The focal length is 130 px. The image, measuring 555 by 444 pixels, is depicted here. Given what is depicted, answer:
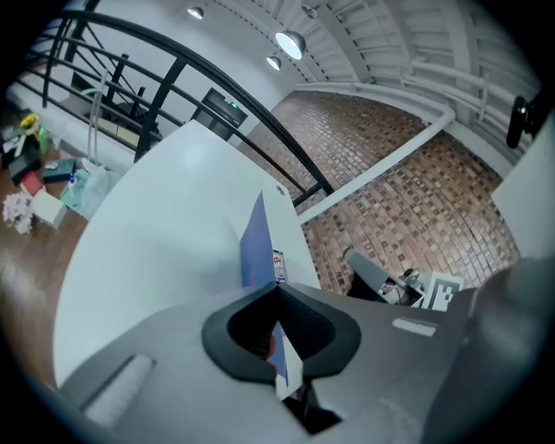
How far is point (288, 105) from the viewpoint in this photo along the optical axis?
356.6 centimetres

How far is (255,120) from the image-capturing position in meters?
4.904

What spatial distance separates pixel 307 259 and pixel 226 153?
526mm

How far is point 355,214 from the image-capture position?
1073 millimetres

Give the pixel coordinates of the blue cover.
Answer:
(256, 247)

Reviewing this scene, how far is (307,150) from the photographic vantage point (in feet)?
6.206

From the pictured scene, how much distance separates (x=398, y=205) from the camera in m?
0.837

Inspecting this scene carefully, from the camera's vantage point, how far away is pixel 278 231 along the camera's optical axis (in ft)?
1.464

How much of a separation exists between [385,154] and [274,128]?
113.9 centimetres

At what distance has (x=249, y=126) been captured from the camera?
198.96 inches

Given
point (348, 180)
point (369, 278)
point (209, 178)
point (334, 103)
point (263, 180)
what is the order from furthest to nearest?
point (334, 103) > point (348, 180) > point (263, 180) > point (209, 178) > point (369, 278)

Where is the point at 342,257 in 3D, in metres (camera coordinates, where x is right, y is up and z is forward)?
(0.545, -0.311, 1.021)

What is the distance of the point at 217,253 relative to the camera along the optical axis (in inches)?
8.81

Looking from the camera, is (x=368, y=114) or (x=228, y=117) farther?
(x=228, y=117)

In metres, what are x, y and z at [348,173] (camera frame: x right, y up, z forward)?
(0.759, 0.501, 1.268)

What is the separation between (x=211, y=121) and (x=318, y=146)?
226.02 inches

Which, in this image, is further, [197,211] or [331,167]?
[331,167]

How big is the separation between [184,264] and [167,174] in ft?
0.625
